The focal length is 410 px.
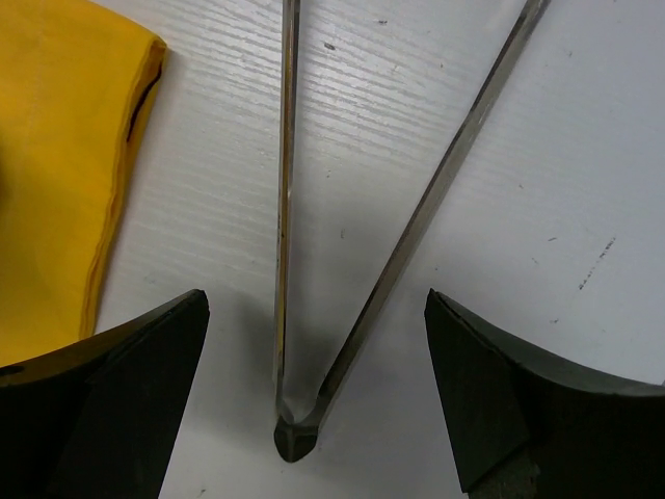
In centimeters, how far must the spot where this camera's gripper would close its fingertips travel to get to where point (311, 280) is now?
2.9

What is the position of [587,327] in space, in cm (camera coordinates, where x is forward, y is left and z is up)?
(17.9, -11.3, -3.2)

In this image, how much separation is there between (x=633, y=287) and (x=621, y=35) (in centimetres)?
10.2

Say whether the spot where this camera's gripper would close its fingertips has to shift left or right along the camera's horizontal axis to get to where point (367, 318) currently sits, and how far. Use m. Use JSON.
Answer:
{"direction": "right", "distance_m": 0.021}

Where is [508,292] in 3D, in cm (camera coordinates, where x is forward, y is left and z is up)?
(17.6, -7.6, -1.6)

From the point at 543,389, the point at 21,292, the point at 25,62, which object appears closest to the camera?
the point at 543,389

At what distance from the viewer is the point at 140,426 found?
3.93 inches

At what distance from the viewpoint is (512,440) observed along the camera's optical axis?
79mm

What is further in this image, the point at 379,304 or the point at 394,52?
the point at 379,304

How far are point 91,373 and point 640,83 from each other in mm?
206

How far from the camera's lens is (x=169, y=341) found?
0.384 feet

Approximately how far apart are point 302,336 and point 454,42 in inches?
5.35

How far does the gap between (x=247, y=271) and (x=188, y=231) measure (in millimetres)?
31

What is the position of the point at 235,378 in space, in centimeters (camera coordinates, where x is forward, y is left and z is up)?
(18.8, 4.5, -5.7)

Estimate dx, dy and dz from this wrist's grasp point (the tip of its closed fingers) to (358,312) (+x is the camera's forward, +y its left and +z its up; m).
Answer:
(0.031, -0.018, -0.008)

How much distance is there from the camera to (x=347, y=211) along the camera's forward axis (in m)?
0.17

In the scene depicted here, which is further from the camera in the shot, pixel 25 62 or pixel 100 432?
pixel 25 62

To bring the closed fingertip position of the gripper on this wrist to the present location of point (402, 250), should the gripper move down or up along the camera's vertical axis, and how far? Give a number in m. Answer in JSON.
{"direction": "up", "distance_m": 0.019}

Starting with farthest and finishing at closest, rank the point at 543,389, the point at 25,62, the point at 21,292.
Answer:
the point at 21,292, the point at 25,62, the point at 543,389

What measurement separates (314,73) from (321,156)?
0.105ft

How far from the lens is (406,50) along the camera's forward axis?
0.16 m

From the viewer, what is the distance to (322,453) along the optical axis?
0.642 ft

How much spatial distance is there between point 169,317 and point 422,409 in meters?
0.13

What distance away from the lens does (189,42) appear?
0.16 metres

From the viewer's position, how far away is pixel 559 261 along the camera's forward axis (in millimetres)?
173

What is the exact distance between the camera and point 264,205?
171 mm
